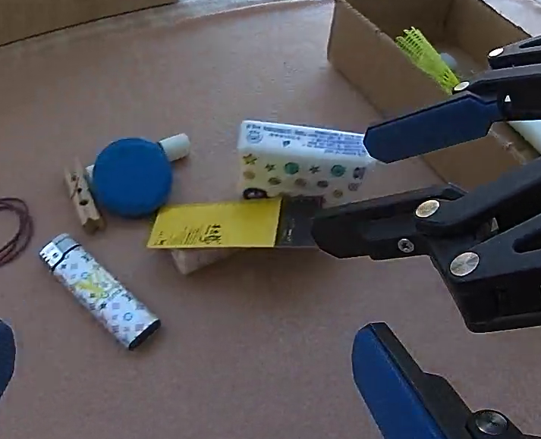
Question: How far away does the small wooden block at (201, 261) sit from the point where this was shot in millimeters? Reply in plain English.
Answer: Seen from the camera, the small wooden block at (201, 261) lies at a depth of 250 millimeters.

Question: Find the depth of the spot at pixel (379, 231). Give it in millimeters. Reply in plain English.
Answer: Judging by eye, the spot at pixel (379, 231) is 138 millimeters from the camera.

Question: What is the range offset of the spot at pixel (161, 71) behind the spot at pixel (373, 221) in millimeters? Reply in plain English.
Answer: Along the optical axis, the spot at pixel (161, 71) is offset behind the spot at pixel (373, 221) by 233 millimeters.

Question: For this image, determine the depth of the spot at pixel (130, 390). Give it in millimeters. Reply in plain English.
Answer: The spot at pixel (130, 390) is at a depth of 213 millimeters.

